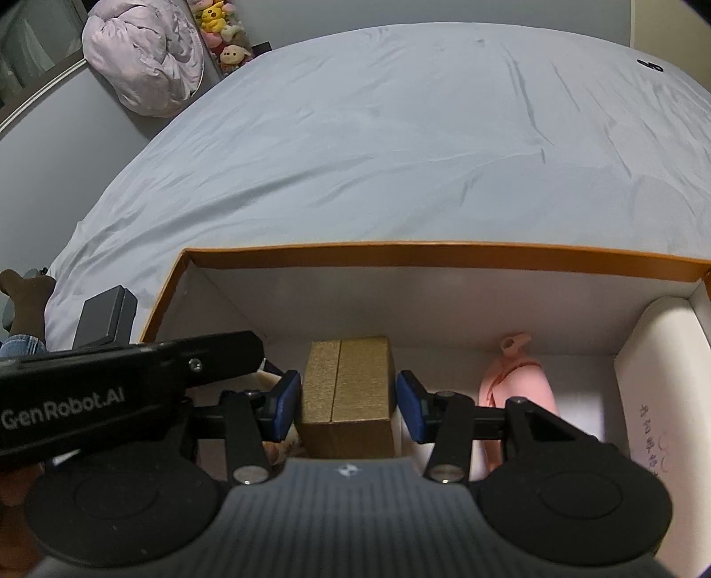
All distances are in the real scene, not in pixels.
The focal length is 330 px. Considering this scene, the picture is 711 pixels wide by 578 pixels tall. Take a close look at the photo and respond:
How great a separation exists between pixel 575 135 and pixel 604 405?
12.54 inches

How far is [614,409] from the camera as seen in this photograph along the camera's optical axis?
0.15 m

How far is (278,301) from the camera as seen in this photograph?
7.16 inches

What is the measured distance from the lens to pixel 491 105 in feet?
1.17

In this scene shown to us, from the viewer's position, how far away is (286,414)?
0.09m

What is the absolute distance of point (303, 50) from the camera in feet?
2.46

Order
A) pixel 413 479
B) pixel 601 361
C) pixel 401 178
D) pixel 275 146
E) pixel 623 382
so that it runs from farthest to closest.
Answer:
1. pixel 275 146
2. pixel 401 178
3. pixel 601 361
4. pixel 623 382
5. pixel 413 479

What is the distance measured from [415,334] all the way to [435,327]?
15 mm

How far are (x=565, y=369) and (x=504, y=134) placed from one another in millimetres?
276

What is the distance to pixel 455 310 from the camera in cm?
15.7

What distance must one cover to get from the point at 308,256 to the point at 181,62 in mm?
1658

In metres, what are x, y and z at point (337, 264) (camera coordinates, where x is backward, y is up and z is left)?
(-0.143, 0.016, 0.005)

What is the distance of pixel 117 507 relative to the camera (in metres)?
0.04

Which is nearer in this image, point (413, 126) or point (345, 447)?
point (345, 447)

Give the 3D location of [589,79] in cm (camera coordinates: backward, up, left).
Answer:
(-37.0, 39.4, -42.3)

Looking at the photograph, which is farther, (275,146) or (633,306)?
(275,146)

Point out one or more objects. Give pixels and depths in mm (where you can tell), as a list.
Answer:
- pink pouch (520,382): 152 mm
- gold box (347,395): 105 mm
- white roll (657,378)
- orange box (444,255): 125 mm

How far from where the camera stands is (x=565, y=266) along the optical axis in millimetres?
111
